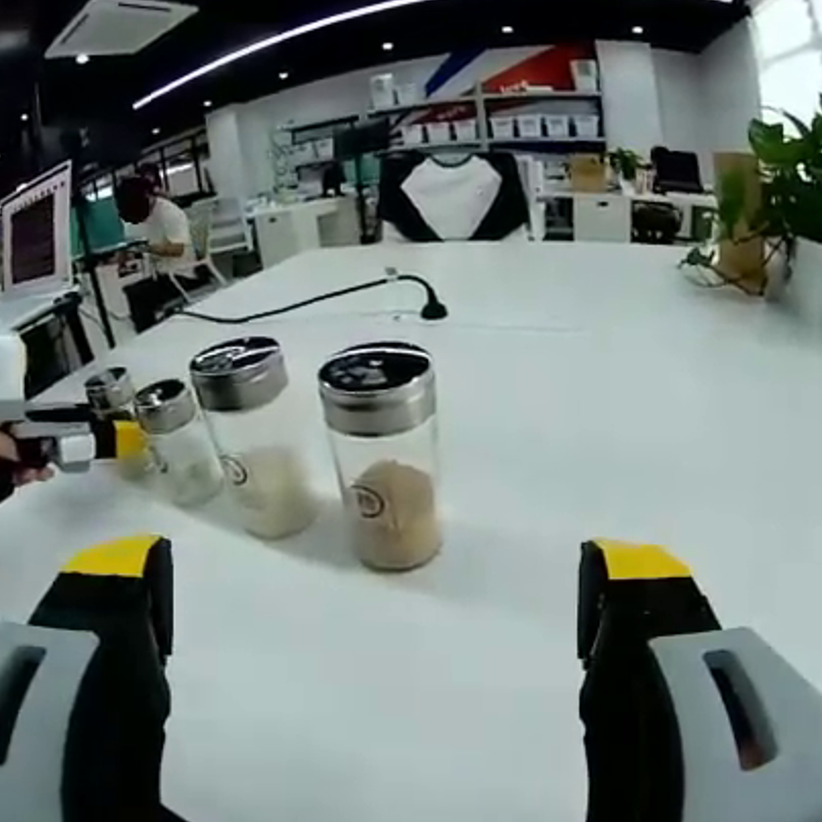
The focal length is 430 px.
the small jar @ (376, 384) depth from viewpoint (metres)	0.180
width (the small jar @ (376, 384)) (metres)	0.047
